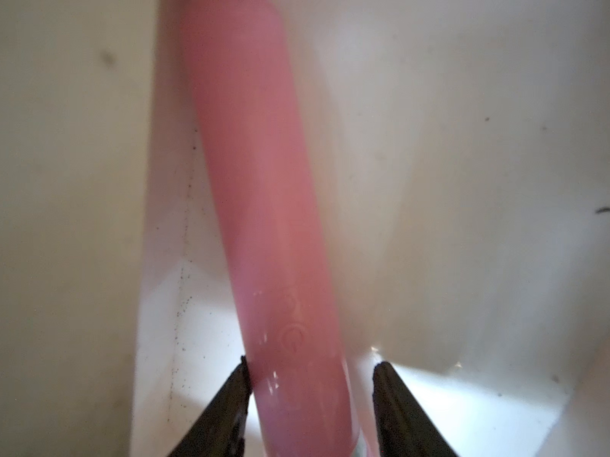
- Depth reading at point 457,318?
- 98 mm.
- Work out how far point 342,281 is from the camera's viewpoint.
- 109 mm.
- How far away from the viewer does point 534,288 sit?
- 87 mm.
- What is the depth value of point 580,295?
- 83 mm.
